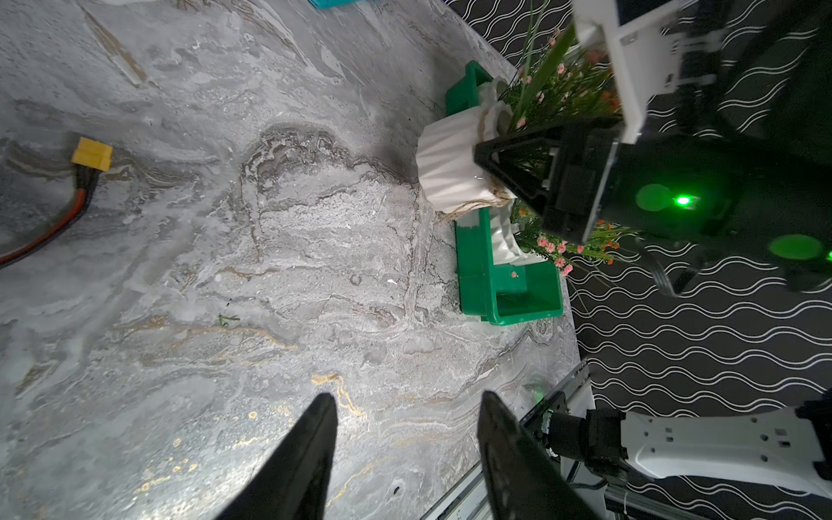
> Give the lateral move that would center the gripper on the bright-green plastic tray seen at (482, 269). Report lengths in centimeters. Reply in plain English.
In the left-right direction, the bright-green plastic tray seen at (482, 269) is displaced from the claw by 9.9 cm right.
> Suppose you drive the end effector forward by 10 cm. Would you still come up short of the bright-green plastic tray seen at (482, 269)?
Yes.
